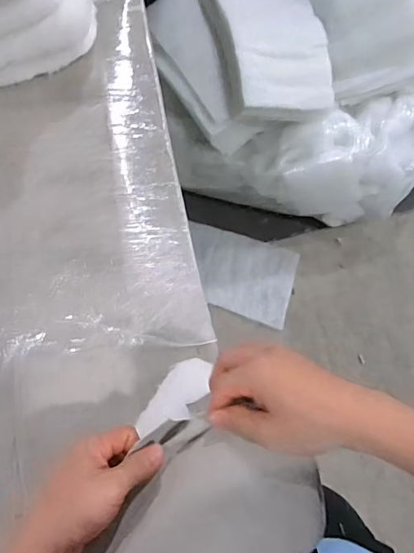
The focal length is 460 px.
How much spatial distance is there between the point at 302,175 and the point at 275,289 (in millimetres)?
383

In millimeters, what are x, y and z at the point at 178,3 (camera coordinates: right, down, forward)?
(-82, -780, 1258)

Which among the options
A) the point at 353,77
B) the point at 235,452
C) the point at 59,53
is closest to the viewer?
the point at 235,452

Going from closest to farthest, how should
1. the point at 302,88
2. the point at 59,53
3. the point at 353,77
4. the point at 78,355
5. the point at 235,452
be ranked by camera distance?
the point at 235,452 → the point at 78,355 → the point at 59,53 → the point at 302,88 → the point at 353,77

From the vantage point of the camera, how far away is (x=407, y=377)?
145.8 cm

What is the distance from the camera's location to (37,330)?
0.62 meters

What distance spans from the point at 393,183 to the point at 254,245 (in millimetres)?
451

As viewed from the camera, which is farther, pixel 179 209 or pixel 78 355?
pixel 179 209

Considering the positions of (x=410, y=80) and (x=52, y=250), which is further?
(x=410, y=80)

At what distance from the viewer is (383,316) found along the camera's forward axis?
4.898ft

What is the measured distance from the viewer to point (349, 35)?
1.27m

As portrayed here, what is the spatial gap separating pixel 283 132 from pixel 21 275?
91.0 centimetres

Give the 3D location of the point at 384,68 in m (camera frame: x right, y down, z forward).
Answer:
(0.485, -0.570, 1.248)

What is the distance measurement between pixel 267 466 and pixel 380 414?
4.20 inches

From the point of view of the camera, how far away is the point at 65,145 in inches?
27.96

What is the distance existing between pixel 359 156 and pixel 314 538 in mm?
1096

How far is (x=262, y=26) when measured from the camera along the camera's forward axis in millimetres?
1180

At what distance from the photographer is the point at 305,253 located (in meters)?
1.52

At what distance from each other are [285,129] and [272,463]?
1.07 m

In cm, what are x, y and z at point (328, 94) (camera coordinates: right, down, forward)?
(30.6, -46.2, 114.8)

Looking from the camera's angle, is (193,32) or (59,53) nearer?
(59,53)

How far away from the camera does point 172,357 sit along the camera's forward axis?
629 millimetres

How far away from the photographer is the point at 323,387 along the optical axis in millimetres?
393
